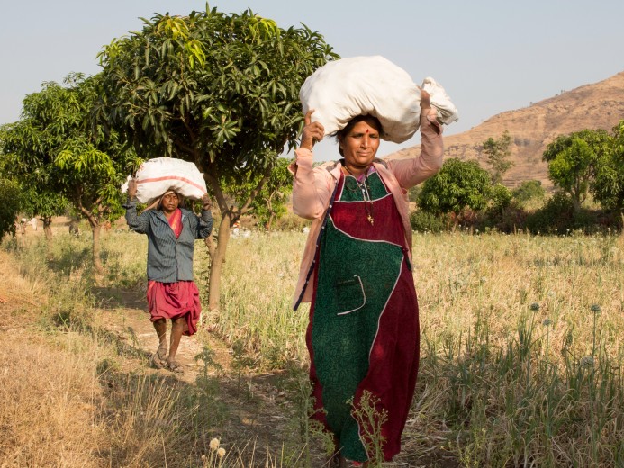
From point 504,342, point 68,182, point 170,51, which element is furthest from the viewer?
point 68,182

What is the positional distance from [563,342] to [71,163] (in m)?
9.71

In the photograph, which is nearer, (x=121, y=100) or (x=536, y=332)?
(x=536, y=332)

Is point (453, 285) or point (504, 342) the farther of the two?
point (453, 285)

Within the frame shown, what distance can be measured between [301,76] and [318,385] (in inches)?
177

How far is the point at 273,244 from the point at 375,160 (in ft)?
42.5

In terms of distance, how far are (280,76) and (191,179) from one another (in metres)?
1.67

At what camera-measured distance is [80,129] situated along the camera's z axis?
12.6 m

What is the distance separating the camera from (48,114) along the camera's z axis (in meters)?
13.0

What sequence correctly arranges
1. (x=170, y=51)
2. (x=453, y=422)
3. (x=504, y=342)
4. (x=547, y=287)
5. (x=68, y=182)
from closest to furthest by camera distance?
(x=453, y=422), (x=504, y=342), (x=170, y=51), (x=547, y=287), (x=68, y=182)

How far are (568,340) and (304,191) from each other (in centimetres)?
256

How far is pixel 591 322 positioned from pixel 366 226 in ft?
12.5

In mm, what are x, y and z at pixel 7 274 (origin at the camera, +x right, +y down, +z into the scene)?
(-4739, 623, 9574)

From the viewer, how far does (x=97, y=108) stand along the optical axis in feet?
22.8

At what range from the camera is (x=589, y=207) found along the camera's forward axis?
3562cm

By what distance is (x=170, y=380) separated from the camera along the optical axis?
5.12 m

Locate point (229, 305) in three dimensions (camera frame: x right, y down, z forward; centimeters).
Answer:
(-101, 87, 759)

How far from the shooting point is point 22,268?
11291 millimetres

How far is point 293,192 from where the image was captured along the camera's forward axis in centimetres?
279

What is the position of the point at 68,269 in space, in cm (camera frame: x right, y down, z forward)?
(-456, 67, 1158)

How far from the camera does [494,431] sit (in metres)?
3.47

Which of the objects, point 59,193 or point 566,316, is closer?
point 566,316

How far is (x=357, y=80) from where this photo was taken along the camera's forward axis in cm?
281
